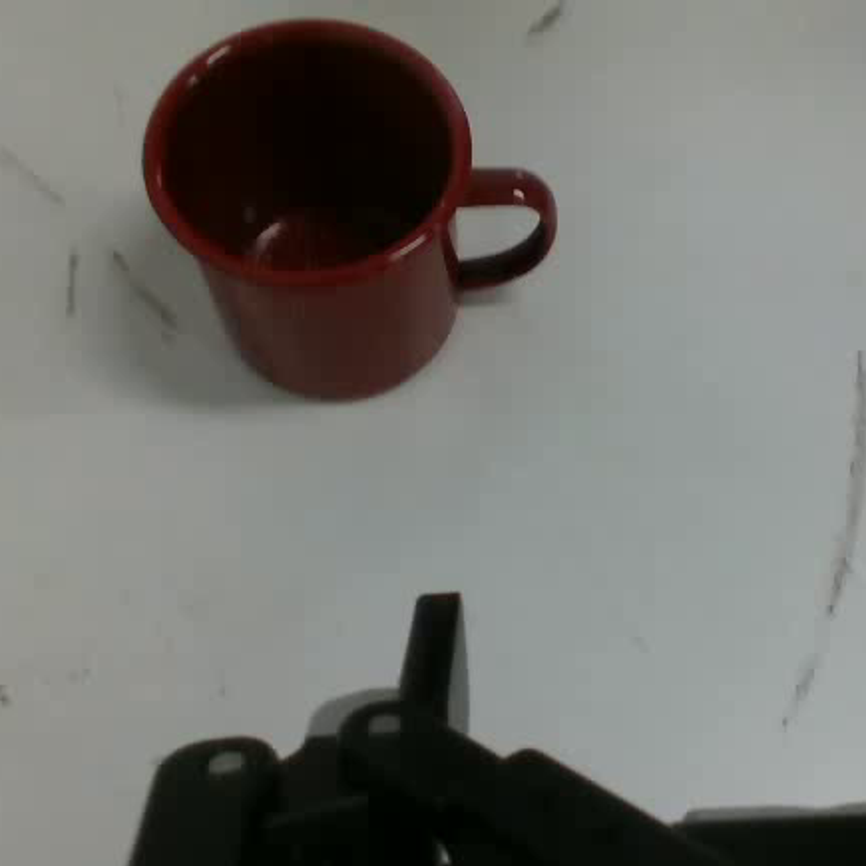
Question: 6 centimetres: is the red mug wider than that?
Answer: Yes.

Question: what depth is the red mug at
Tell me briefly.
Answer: Relative to the camera, the red mug sits at a depth of 46.6 centimetres.

